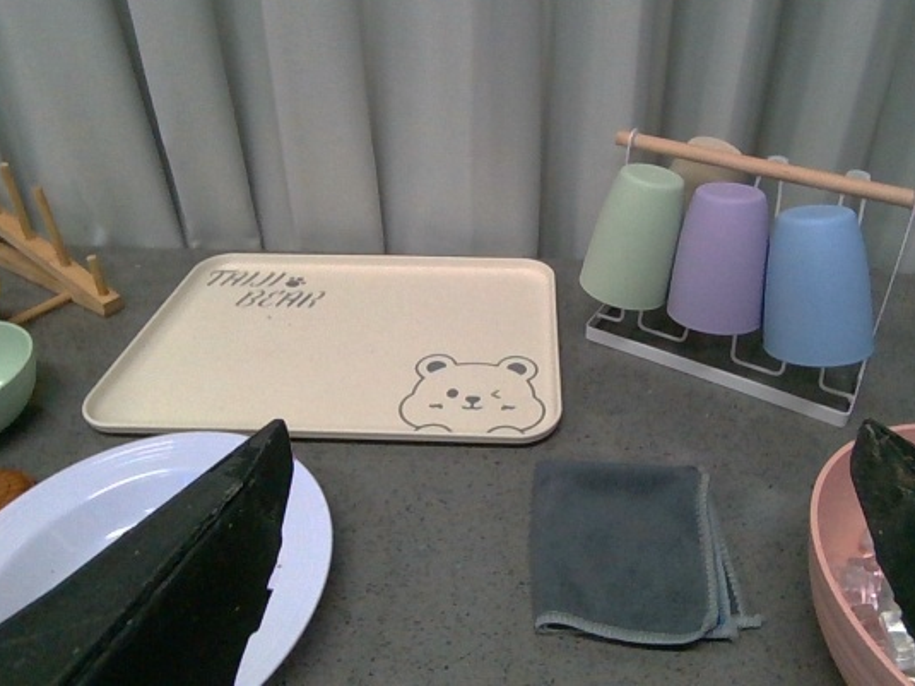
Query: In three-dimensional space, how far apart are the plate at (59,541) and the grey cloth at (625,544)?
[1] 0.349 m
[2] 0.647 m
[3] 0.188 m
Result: [1] 0.349 m
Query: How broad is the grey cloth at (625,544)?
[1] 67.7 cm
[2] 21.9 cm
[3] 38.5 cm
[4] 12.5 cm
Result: [4] 12.5 cm
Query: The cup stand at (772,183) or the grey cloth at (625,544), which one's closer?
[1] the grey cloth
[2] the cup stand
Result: [1] the grey cloth
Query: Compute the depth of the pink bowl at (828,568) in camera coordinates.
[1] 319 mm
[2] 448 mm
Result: [1] 319 mm
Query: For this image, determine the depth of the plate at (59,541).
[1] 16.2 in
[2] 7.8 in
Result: [1] 16.2 in
